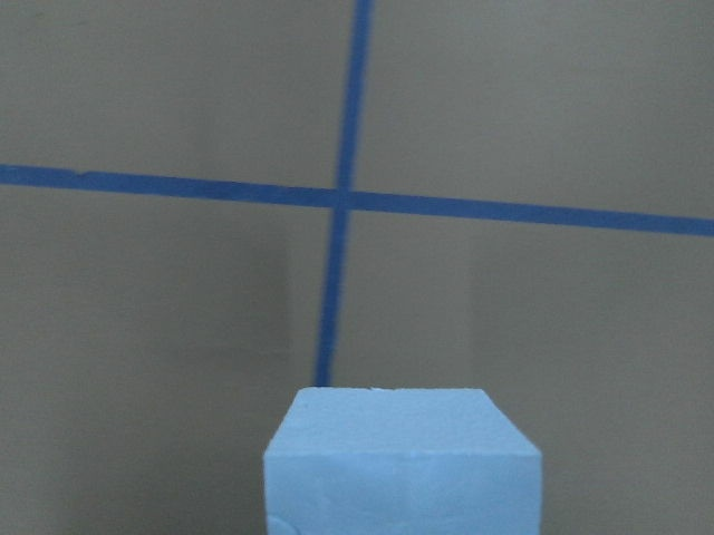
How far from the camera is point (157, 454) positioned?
0.849 feet

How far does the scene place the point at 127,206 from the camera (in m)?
0.260

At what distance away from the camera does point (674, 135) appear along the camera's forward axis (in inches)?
11.49

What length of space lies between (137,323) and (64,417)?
58 mm

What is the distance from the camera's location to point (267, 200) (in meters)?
0.267

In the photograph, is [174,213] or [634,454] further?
[634,454]

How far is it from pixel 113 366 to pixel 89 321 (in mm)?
25

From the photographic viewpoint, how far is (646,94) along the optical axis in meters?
0.291

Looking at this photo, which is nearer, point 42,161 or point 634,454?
point 42,161

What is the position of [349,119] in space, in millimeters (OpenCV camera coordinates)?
(-4, -79, 273)

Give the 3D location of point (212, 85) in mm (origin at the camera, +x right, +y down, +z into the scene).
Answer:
(-74, -95, 266)

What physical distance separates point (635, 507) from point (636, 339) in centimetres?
9.3

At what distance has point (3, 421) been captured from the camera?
9.91 inches

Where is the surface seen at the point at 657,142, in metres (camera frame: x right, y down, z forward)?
(0.169, -0.072, 0.291)

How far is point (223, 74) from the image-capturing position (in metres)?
0.267

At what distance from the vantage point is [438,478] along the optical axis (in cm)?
12.0

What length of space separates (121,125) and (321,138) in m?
0.101

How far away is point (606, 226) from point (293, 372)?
188mm

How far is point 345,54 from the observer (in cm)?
27.3

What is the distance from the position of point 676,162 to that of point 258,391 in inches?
10.36

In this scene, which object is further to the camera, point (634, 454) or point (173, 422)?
point (634, 454)
